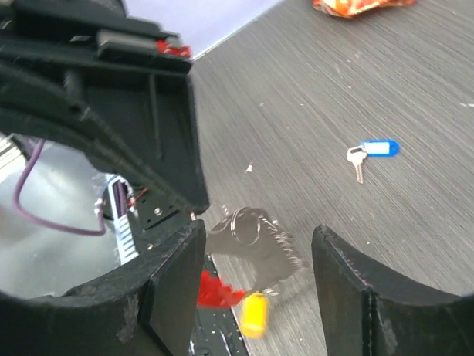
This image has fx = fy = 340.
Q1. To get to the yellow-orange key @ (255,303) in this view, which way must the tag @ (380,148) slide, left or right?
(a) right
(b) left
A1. b

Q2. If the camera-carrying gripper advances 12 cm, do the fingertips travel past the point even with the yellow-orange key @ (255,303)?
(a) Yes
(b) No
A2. a

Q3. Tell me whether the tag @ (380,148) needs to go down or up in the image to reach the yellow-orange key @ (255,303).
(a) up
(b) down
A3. b

